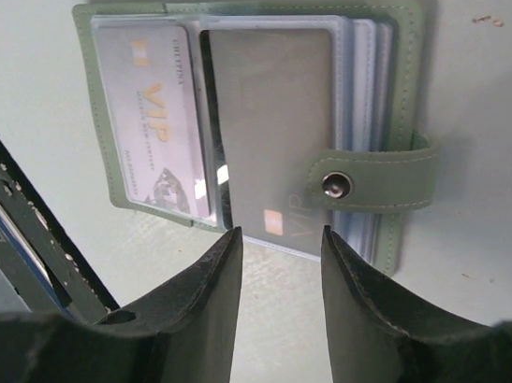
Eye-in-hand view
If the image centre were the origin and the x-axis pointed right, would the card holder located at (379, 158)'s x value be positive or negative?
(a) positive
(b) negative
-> a
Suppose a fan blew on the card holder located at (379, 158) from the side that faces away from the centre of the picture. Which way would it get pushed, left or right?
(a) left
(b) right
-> a
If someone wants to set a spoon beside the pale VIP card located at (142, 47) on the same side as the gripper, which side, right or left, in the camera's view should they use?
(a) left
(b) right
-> b
